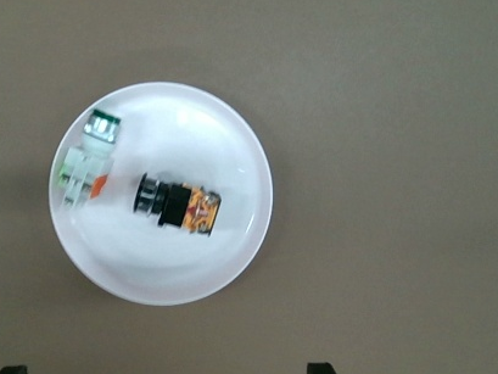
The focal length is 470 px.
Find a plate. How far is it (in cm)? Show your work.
Location: (180, 135)
Edges: (49, 193), (272, 193)
Apparent span = 272 - 49 = 223 px
Actual span ≈ 18.3 cm
Depth = focal length · actual span / apparent span = 470 · 18.3 / 223 = 38.6 cm
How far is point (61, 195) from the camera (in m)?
0.393
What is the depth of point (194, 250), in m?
0.408
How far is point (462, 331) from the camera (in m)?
0.409
